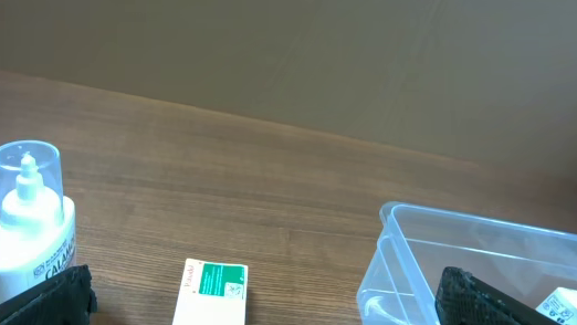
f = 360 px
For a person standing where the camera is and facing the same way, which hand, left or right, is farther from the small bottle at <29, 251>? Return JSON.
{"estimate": "right"}
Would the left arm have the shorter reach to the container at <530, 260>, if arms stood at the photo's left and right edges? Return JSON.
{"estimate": "no"}
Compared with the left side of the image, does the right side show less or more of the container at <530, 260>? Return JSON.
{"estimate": "more"}
